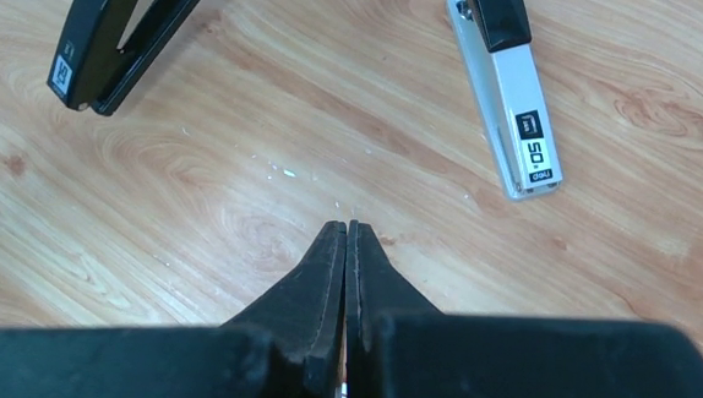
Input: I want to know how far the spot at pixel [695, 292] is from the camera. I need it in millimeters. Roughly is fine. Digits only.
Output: 317
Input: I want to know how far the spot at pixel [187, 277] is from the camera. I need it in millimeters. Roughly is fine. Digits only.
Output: 346
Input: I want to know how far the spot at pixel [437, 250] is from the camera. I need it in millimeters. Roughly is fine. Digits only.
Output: 334
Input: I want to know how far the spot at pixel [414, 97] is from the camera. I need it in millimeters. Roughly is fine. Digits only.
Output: 347
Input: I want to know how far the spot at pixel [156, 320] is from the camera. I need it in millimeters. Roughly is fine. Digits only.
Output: 345
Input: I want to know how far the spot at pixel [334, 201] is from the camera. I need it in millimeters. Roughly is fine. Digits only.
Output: 344
